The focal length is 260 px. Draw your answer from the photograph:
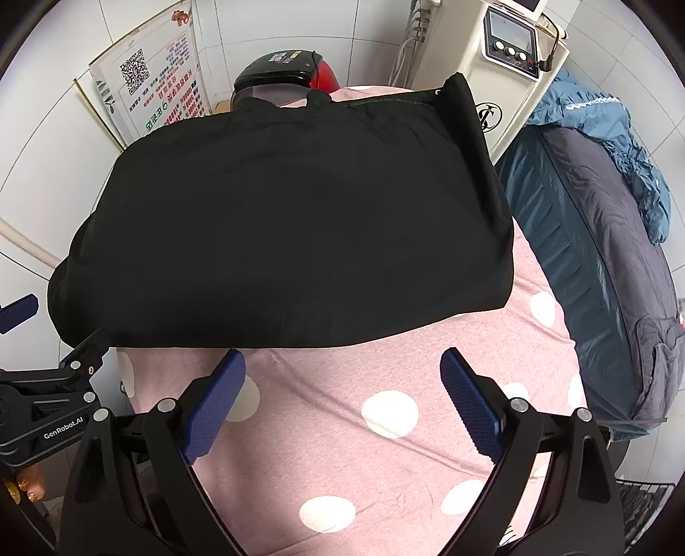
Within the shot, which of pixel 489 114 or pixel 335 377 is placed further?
pixel 489 114

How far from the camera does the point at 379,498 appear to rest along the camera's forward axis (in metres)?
0.243

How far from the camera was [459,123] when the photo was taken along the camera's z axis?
0.879 ft

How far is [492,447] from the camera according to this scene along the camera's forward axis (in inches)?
2.46

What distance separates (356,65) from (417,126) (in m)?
1.147

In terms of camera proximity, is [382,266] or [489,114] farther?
[489,114]

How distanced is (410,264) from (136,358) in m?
0.365

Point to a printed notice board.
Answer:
(150, 86)

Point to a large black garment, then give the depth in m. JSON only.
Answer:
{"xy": [291, 231], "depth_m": 0.202}

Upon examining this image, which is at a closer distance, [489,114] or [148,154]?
[148,154]

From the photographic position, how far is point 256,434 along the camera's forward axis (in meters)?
0.265

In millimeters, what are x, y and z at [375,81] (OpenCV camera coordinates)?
(180, -1048, 1083)

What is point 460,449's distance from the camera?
0.871ft

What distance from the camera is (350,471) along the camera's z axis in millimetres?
256

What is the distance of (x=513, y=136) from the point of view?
723 millimetres

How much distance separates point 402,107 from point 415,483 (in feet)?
1.604

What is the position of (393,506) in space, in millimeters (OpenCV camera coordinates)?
(66, 283, 239)

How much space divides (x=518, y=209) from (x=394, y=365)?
1164 mm

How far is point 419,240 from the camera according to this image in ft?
0.729
